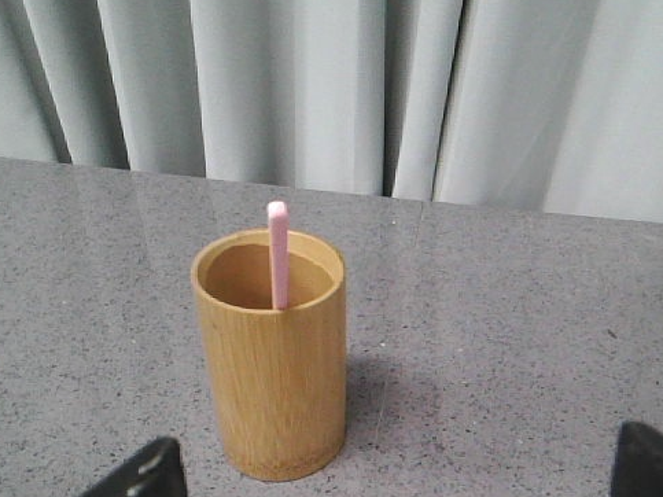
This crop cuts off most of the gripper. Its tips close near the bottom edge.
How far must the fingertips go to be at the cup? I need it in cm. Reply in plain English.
roughly 23.8 centimetres
